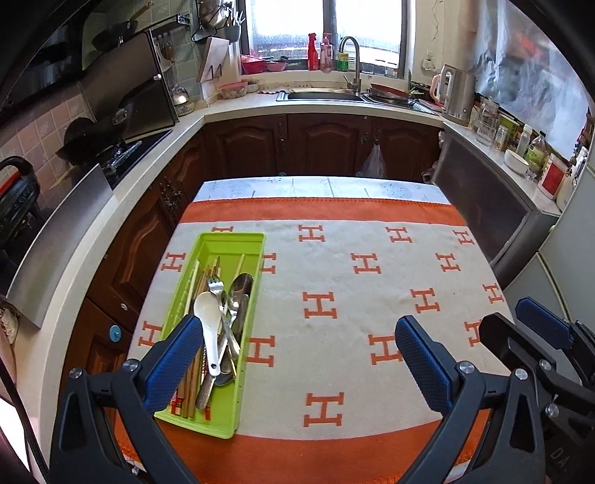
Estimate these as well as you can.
- depth of pixel (289, 134)
Answer in mm. Answer in a sentence.
- In camera coordinates, pixel (289, 134) has a depth of 881 millimetres.
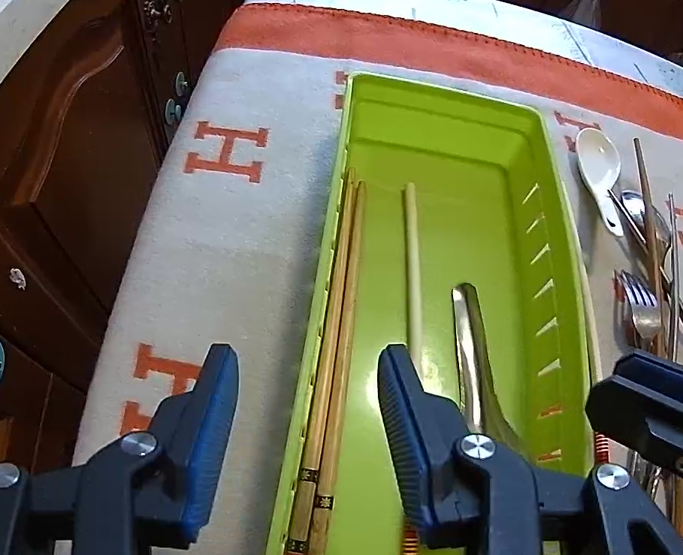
- depth of pixel (44, 429)
Answer in mm. Answer in a sentence.
- In camera coordinates, pixel (44, 429) has a depth of 320 millimetres.
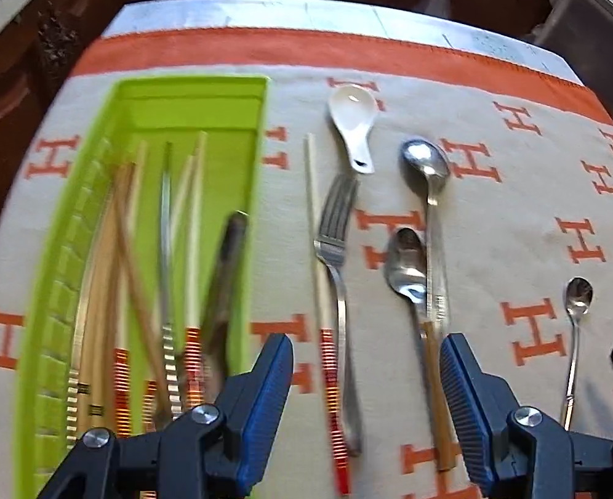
- depth of pixel (560, 135)
Answer in mm. Answer in a sentence.
- In camera coordinates, pixel (560, 135) has a depth of 332 millimetres.
